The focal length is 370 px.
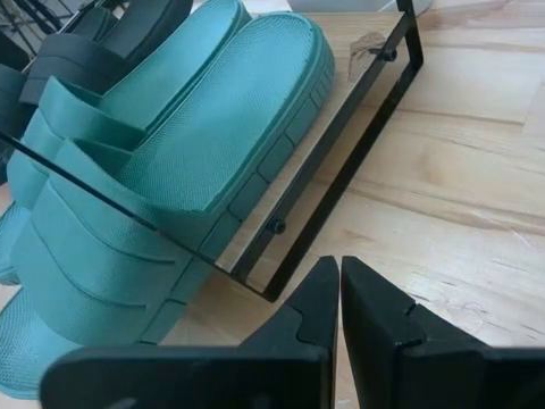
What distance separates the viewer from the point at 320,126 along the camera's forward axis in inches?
8.58

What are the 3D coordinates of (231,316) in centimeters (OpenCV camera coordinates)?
(-2.6, 7.2, 23.7)

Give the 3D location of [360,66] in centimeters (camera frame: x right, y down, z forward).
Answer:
(5.7, -8.8, 23.0)

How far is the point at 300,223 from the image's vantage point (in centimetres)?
23.9

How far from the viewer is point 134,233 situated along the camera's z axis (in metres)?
0.172

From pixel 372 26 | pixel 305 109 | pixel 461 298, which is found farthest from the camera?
pixel 372 26

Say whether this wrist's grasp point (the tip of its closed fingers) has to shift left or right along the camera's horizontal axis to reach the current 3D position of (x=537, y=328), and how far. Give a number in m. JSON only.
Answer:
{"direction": "right", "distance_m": 0.098}

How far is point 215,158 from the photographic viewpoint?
20.6 centimetres

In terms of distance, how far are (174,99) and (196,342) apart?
16.2 centimetres

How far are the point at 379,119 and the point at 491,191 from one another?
9.2cm

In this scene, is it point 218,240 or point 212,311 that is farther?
point 212,311

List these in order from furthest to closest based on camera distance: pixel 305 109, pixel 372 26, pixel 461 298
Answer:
pixel 372 26 → pixel 305 109 → pixel 461 298

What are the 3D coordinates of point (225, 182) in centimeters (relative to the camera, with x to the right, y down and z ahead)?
(-2.4, -1.1, 19.3)

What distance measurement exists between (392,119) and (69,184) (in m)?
0.200

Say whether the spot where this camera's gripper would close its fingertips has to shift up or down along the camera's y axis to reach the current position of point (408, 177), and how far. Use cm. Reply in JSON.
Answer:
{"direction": "up", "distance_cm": 3.6}

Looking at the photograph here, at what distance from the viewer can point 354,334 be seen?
0.082 metres

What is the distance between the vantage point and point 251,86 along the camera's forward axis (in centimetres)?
22.2

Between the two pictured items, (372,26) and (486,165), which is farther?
(372,26)

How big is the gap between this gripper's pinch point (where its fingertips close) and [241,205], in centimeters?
10.2

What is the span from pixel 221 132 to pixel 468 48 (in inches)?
7.26

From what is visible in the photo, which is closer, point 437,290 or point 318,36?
point 437,290

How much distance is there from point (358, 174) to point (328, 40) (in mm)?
102

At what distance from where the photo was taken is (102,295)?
17.5 cm

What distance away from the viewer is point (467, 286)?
0.174 meters

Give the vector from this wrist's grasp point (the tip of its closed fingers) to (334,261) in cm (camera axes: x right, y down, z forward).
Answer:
(-0.3, -0.3, -0.8)

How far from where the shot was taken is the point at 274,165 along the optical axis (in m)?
0.210

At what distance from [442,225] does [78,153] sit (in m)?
0.196
